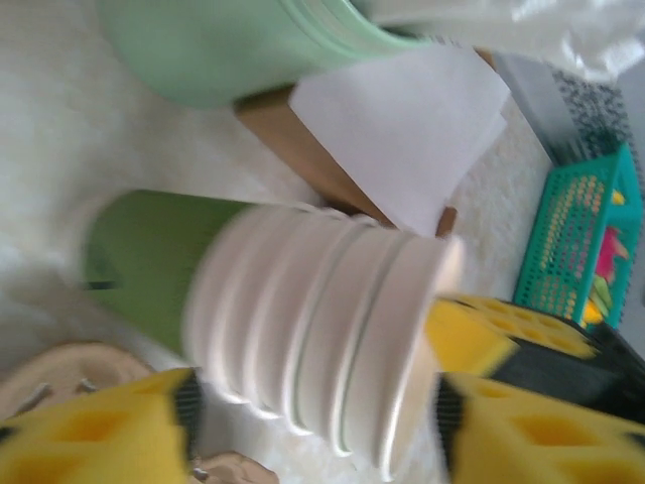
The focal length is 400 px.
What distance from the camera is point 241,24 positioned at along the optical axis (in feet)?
0.483

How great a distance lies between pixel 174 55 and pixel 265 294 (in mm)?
133

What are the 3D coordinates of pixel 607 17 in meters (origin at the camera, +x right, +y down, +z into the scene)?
(0.071, -0.055, 0.096)

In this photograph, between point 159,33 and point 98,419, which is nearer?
point 98,419

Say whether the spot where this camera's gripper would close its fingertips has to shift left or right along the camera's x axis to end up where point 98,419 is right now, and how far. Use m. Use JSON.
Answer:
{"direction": "left", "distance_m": 0.041}

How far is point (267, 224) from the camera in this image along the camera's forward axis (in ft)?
0.480

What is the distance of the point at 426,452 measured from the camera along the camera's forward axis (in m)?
0.512

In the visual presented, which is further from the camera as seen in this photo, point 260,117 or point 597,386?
point 260,117

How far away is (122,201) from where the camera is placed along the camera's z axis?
0.664 ft

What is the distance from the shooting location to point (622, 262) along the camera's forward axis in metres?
0.738

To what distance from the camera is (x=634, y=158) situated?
68.2 centimetres

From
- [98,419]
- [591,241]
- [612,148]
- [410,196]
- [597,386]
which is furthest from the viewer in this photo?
[612,148]

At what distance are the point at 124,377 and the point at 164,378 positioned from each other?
0.138 metres

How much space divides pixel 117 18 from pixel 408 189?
0.776ft

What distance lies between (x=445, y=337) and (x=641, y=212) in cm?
80.2

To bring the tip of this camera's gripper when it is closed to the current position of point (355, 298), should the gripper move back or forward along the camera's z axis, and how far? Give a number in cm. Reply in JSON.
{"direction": "forward", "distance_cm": 2.3}

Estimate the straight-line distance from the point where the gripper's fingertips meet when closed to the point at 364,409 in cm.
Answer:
2.7

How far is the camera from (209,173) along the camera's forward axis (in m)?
0.263

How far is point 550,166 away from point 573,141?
6.0cm

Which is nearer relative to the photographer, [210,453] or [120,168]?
[120,168]

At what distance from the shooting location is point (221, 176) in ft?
0.883

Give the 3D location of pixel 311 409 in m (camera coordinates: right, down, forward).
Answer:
(-0.001, 0.051, 0.123)

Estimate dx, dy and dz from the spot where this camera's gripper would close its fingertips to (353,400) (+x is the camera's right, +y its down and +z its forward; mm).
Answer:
(10, 11, 21)

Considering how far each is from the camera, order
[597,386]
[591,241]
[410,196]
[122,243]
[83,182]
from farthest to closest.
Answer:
[591,241] > [410,196] > [83,182] > [122,243] > [597,386]

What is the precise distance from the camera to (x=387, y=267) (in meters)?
0.120

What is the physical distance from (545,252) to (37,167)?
665 millimetres

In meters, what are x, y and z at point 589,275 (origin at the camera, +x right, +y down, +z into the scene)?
(0.385, 0.043, 0.552)
